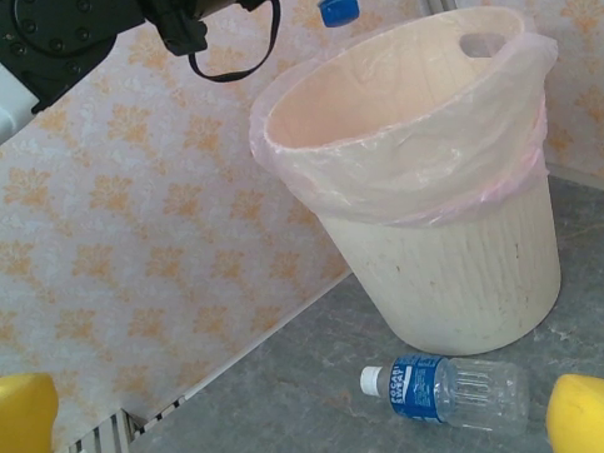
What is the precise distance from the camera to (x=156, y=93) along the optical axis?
0.608 meters

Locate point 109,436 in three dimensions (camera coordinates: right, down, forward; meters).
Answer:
(-0.275, 0.298, 0.700)

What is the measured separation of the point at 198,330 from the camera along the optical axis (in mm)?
747

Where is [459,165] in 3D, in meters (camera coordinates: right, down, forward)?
(0.123, -0.047, 0.379)

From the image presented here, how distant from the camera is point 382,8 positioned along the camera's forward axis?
0.702m

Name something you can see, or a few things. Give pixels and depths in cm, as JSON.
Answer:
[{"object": "lined cream bin", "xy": [459, 255], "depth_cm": 44.2}]

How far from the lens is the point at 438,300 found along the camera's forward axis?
48.5 centimetres

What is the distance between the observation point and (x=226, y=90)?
2.118 ft

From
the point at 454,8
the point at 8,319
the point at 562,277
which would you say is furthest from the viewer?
the point at 454,8

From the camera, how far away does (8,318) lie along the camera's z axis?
62.2 centimetres

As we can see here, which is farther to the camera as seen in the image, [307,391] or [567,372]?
[307,391]

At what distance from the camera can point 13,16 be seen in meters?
0.235

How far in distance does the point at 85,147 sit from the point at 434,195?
429 millimetres

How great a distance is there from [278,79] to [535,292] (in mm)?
360

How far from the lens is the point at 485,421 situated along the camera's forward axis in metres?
0.470

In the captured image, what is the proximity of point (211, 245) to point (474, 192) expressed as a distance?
417mm

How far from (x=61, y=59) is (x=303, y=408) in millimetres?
469

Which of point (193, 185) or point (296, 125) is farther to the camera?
point (193, 185)
